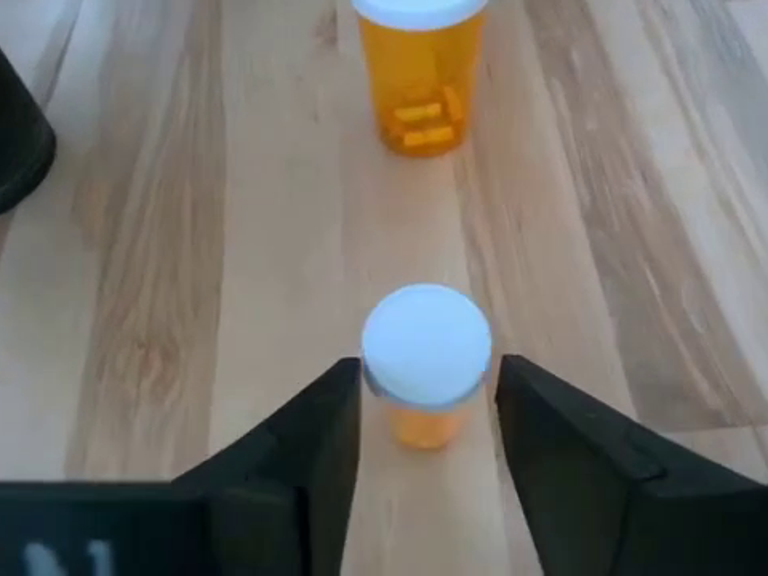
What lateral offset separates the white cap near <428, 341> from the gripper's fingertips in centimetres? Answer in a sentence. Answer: In the left-right direction, the white cap near <428, 341> is displaced from the claw by 0.2 cm left.
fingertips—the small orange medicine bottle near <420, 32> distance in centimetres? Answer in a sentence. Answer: The distance separating the small orange medicine bottle near <420, 32> from the fingertips is 10.5 cm.
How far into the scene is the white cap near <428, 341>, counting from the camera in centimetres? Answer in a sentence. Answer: From where the picture was taken, the white cap near <428, 341> is about 10.2 cm away.
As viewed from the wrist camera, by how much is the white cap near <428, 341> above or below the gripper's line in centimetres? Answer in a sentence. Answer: On the wrist cam picture, the white cap near <428, 341> is away from where the fingers aim, vertically, by 1.0 cm up.
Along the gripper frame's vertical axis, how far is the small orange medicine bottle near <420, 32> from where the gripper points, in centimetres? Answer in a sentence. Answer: The up/down move of the end effector in its own frame that lines it up with the small orange medicine bottle near <420, 32> is 7.4 cm up.
